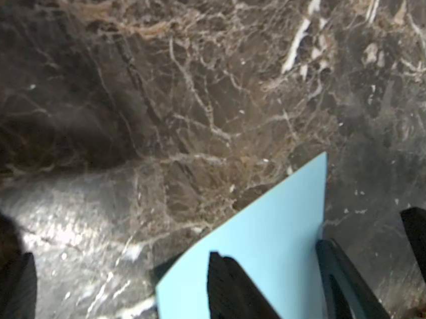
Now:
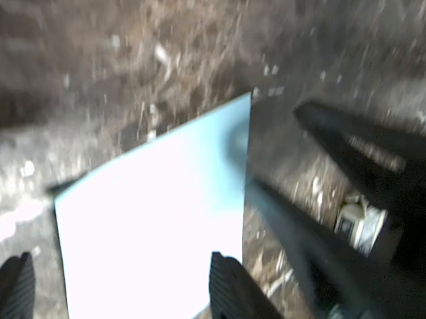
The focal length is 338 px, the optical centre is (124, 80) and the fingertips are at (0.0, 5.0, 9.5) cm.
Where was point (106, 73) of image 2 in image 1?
[255, 184]
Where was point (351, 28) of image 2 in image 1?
[422, 161]
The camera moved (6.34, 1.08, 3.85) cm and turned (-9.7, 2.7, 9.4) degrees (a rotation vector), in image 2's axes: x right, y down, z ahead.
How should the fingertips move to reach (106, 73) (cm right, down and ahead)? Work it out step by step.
Same point in image 1: (255, 184)
Lens distortion: small
Without the rotation = (255, 184) rotated by (9.7, -2.7, -9.4) degrees = (243, 103)
Shift in x = 243 - 106 = 137 px
Pixels from centre = 243 - 124 = 119 px
Depth = (focal length * move right - pixels from centre * move ahead) / shift = (338 * 6.34 - 119 * 3.85) / 137 = (2142.92 - 458.15) / 137 = 1684.77 / 137 = 12.3 cm
Right of the camera = (x - centre x) * depth / focal length = (106 - 124) * 12.3 / 338 = -0.7 cm
Down from the camera = (y - centre y) * depth / focal length = (73 - 80) * 12.3 / 338 = -0.3 cm
From the fingertips = (right, down, depth) - fingertips = (-0.7, -0.3, 12.3) - (0.0, 5.0, 9.5) = (-0.7, -5.3, 2.8) cm
Would closing now pinch that exact spot? no
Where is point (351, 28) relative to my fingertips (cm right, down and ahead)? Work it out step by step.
Same point in image 1: (422, 161)
Lens distortion: small
Without the rotation = (422, 161) rotated by (9.7, -2.7, -9.4) degrees = (395, 55)
Shift in x = 395 - 351 = 44 px
Pixels from centre = 395 - 124 = 271 px
Depth = (focal length * move right - pixels from centre * move ahead) / shift = (338 * 6.34 - 271 * 3.85) / 44 = (2142.92 - 1043.35) / 44 = 1099.57 / 44 = 25.0 cm
Right of the camera ≈ 16.8 cm
Down from the camera ≈ -3.6 cm
From the fingertips = (right, down, depth) - fingertips = (16.8, -3.6, 25.0) - (0.0, 5.0, 9.5) = (16.8, -8.6, 15.5) cm
Would closing now pinch that exact spot? no
